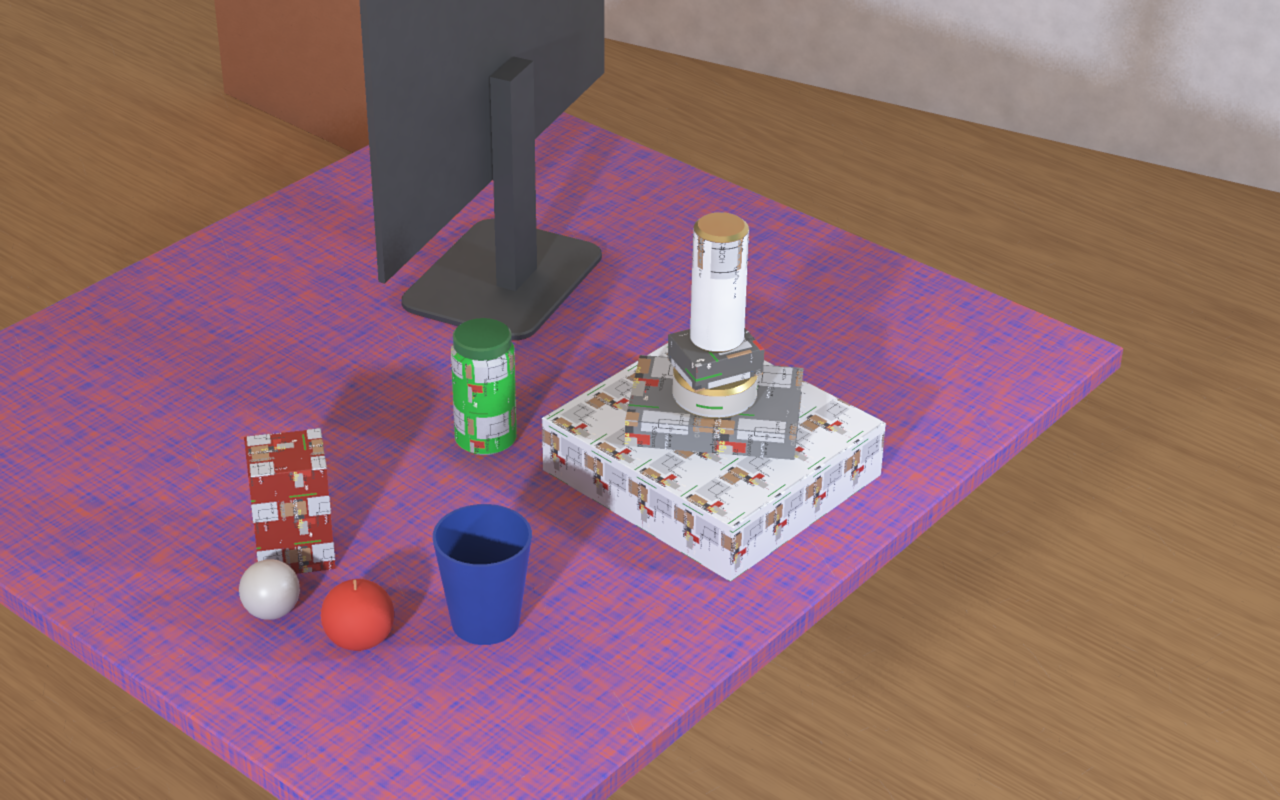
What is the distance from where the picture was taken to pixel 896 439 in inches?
91.88

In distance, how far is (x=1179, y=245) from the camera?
413.0 centimetres

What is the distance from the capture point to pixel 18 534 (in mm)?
2187

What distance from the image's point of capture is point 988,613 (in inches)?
128.67

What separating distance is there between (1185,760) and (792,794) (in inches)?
21.62

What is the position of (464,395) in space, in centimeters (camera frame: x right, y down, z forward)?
(-18.0, -0.5, 225.8)

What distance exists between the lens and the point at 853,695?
10.238ft

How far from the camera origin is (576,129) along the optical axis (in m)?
2.882

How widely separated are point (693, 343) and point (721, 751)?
3.319ft

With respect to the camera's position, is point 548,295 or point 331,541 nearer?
point 331,541

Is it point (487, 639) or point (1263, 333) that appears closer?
point (487, 639)

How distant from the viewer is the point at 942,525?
3437 millimetres

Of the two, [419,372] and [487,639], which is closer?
[487,639]

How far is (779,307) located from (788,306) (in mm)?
11

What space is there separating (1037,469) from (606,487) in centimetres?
150.3

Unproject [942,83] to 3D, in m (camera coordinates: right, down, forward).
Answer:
(0.619, -0.648, 4.501)

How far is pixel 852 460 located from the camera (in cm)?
222.3
